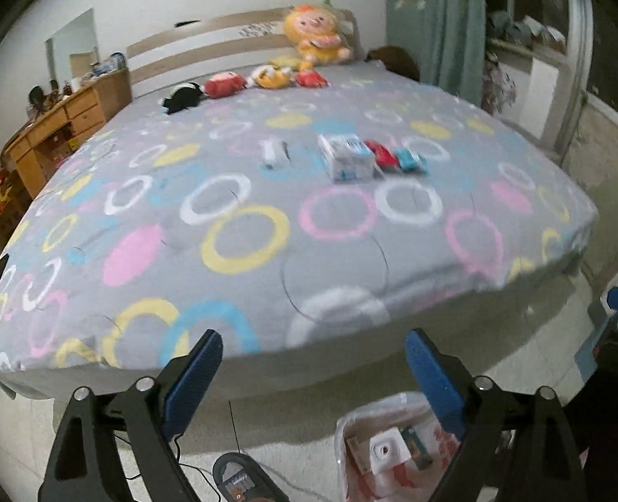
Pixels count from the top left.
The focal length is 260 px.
- Let me know how far beyond the bed at <242, 274> the white-and-blue box at <348, 158> sits along the viewing direction. Round it. Say it as you would aloud.
- nine centimetres
- Let me know how far beyond the spot at pixel <182, 98> the spot at pixel <156, 104> sits along the viewing direction. Round it. Say it as you would aloud.
- twenty-two centimetres
- Let me know how far beyond the spot at pixel <250, 358> the spot at pixel <215, 252> sits along the viewing direction. Round it. Say it as you would aloud.
- five centimetres
- Let me know how far beyond the spot at pixel <466, 248> the spot at pixel <221, 207> sits along the viewing direction. Round it. Say it as you would aloud.
- six centimetres
- Tell me how far into the scene the spot at pixel <120, 129> sits, measured from the camera. Round it. Say it as you would aloud.
- seventy-eight centimetres
